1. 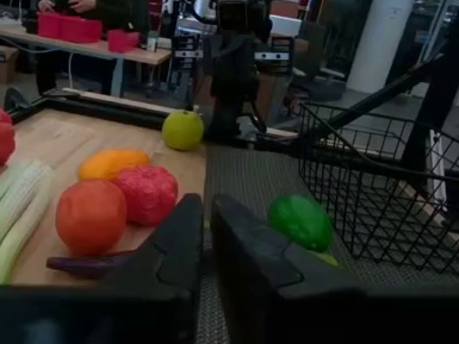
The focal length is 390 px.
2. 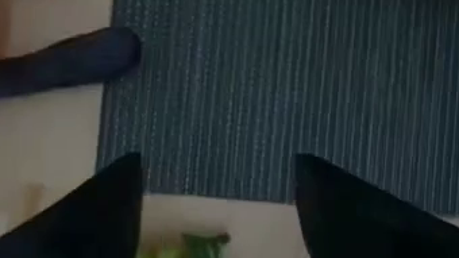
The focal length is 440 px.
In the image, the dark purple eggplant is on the left.
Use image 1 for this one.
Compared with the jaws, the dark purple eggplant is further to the left in the image.
